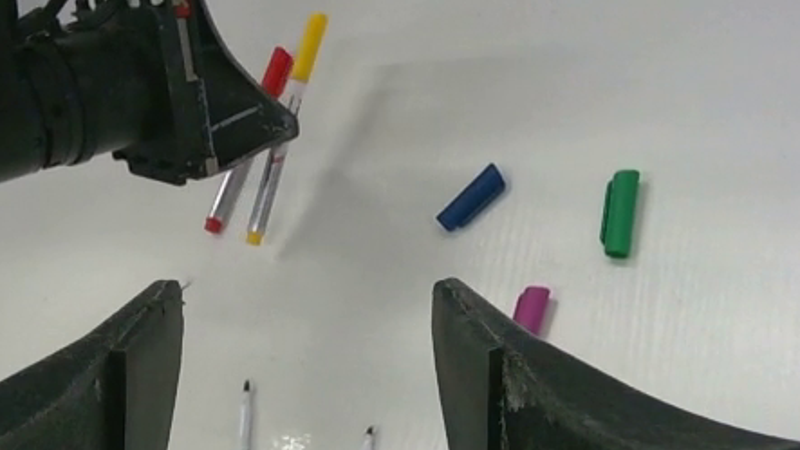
If the blue cap at <486, 187> tows the yellow cap at <297, 69> behind it, which way is the pair heading in the image, left or right?
right

In the camera's image, would moving the yellow cap at <297, 69> straight to the left head it toward the blue cap at <486, 187>?
no

